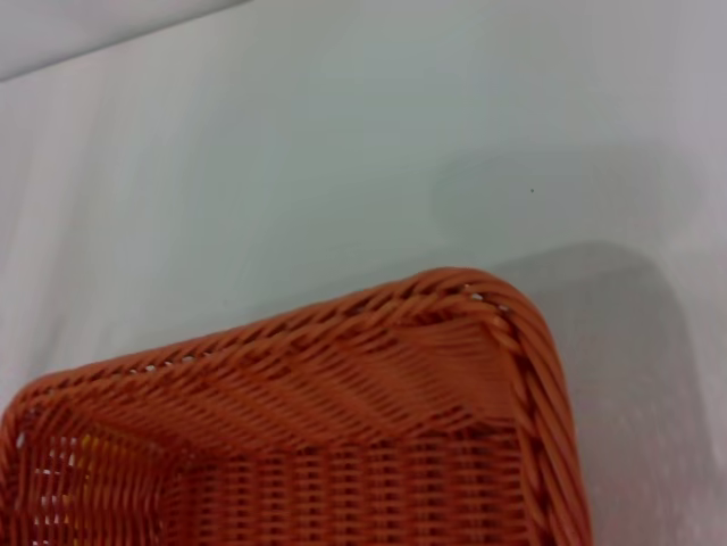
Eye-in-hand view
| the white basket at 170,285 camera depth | no white basket in this image |
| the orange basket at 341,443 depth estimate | 14.0 in |
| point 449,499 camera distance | 12.4 in |
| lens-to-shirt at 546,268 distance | not visible |
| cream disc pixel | not in this picture |
